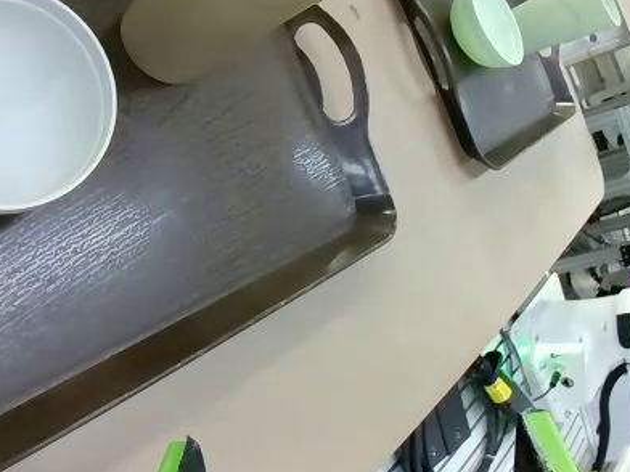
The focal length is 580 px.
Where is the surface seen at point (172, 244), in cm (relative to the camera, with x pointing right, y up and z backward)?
(-9.1, -0.6, -36.7)

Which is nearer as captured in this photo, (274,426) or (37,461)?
(37,461)

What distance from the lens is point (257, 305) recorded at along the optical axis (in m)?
0.413

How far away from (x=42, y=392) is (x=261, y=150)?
249 millimetres

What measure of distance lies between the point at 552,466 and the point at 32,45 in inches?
12.22

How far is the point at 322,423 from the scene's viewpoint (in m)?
0.451

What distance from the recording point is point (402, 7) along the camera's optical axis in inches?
26.12

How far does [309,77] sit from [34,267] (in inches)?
12.52

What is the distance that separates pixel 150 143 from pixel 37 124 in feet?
0.298

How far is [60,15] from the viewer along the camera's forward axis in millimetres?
286

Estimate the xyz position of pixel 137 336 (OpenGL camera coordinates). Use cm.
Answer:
(-10.5, -6.0, -33.2)

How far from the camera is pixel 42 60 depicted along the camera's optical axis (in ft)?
0.946

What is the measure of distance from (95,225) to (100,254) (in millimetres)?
17

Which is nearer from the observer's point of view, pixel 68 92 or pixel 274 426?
pixel 68 92

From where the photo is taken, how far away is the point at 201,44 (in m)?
0.338

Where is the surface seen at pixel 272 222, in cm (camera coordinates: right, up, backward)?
(-3.2, 1.0, -44.4)

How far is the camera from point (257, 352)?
0.413 meters

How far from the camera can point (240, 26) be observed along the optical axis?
12.65 inches

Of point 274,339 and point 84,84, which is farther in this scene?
point 274,339

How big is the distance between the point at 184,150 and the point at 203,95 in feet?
0.164

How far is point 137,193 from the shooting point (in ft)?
1.152
